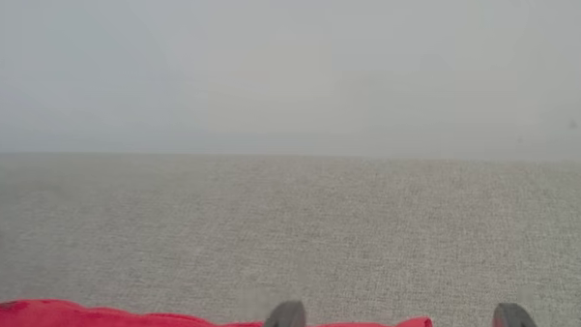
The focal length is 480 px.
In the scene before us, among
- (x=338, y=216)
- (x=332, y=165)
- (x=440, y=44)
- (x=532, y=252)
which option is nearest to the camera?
(x=532, y=252)

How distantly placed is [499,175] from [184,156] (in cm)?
24.8

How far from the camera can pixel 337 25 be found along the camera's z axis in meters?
0.506

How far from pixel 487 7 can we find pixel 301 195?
281 millimetres

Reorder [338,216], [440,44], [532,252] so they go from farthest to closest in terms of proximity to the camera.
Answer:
[440,44] → [338,216] → [532,252]

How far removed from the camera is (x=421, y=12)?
18.71 inches

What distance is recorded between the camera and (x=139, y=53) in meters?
0.584

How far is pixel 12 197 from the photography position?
388 millimetres

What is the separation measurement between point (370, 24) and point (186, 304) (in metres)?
0.348

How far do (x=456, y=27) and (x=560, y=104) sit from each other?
0.141m

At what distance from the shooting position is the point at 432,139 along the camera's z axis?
53.9cm

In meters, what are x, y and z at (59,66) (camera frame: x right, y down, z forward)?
(-0.254, -0.105, 0.616)

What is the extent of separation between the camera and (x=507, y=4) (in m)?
0.448

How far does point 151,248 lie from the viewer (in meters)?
0.300

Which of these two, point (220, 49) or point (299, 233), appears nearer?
point (299, 233)

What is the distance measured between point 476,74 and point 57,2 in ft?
1.454

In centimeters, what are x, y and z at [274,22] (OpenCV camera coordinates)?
(-1.4, -14.1, 52.3)

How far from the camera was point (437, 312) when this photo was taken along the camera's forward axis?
0.715 ft

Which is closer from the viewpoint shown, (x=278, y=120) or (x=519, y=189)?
(x=519, y=189)

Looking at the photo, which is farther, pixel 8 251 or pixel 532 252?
pixel 8 251

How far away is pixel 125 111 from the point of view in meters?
0.628

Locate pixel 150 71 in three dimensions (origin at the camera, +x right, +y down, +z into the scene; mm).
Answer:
(-151, -99, 592)

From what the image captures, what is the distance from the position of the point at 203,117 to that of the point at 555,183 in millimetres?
416
